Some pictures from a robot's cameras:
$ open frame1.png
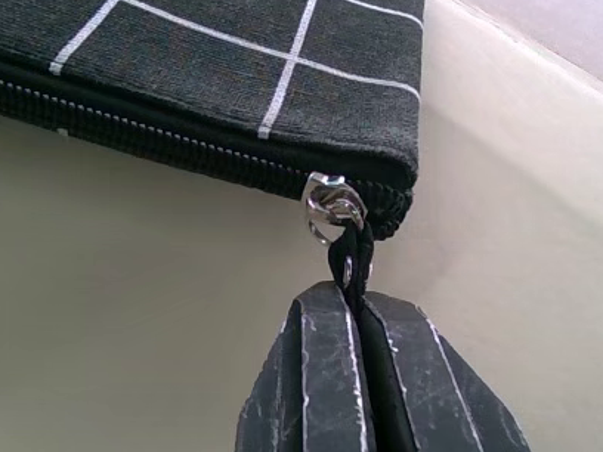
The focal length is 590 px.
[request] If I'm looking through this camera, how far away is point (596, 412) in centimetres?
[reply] Approximately 11.5cm
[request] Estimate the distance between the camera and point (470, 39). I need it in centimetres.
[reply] Approximately 18.8cm
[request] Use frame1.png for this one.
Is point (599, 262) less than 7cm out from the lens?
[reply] No
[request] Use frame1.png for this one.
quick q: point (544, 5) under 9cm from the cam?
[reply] No
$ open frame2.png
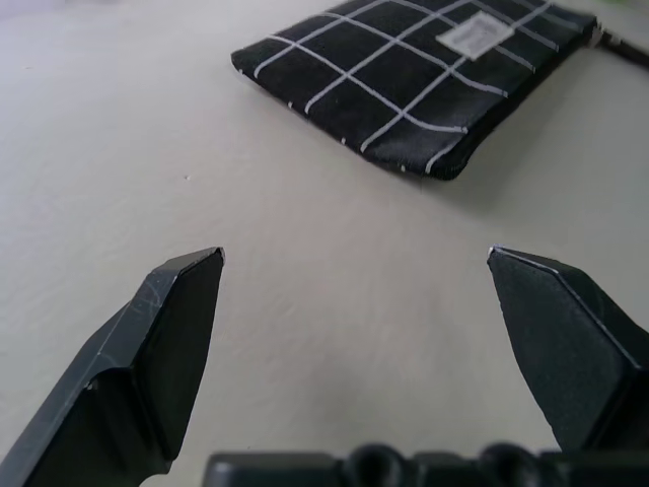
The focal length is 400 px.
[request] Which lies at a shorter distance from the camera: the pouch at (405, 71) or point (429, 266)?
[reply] Point (429, 266)
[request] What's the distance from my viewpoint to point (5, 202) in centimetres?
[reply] Approximately 15.4cm
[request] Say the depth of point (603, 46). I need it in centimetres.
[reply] Approximately 30.7cm
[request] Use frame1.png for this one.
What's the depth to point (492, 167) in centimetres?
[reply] Approximately 15.5cm
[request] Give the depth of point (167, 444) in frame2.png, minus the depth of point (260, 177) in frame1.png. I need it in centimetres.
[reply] -3.9cm
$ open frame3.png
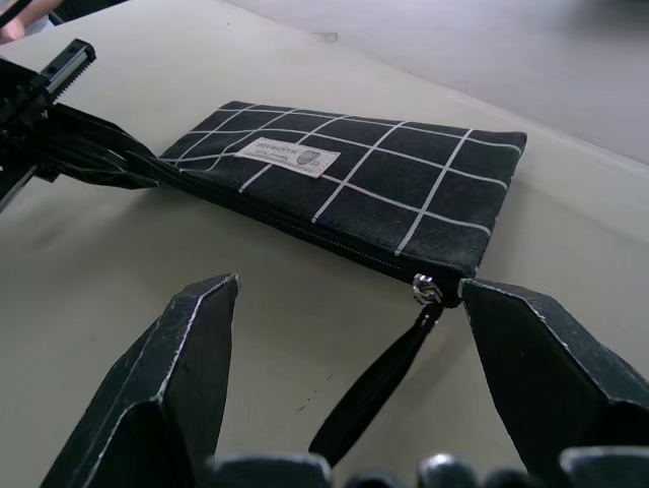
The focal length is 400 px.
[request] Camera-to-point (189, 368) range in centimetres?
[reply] Approximately 6.5cm
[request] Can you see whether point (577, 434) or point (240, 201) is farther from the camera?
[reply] Point (240, 201)
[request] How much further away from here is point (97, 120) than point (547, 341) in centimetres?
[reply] Approximately 16.1cm
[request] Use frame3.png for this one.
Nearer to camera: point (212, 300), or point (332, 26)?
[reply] Point (212, 300)
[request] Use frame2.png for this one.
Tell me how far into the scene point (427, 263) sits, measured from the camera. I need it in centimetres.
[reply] Approximately 17.1cm
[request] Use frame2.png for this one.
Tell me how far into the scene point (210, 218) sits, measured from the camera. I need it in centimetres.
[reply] Approximately 16.5cm
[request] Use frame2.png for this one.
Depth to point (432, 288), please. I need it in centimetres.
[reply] Approximately 16.4cm
